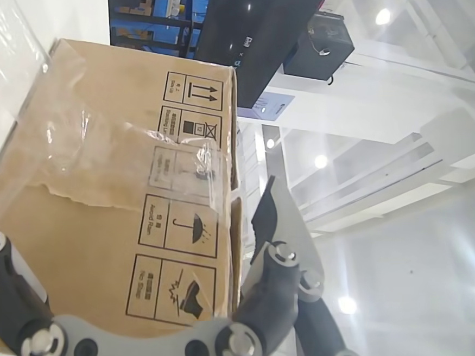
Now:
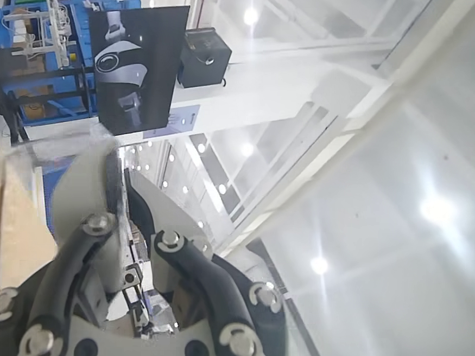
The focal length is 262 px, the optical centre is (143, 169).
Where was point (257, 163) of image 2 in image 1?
[325, 178]
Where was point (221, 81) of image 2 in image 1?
[328, 78]
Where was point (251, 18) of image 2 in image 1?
[384, 18]
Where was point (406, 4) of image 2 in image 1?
out of view
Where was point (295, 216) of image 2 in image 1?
[345, 246]
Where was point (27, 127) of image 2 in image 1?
hidden
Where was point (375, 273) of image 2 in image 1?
[405, 333]
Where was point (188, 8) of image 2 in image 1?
out of view
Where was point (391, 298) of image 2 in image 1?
out of view
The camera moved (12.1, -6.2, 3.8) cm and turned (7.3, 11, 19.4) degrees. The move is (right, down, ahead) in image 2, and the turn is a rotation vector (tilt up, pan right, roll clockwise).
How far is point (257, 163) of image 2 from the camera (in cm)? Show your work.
Same point in image 1: (325, 178)
Lens distortion: too large to triangulate
Depth by eye: about 486.1 cm
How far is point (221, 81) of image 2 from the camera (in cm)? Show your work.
Same point in image 1: (328, 78)
Lens distortion: too large to triangulate
Depth by eye: about 371.9 cm
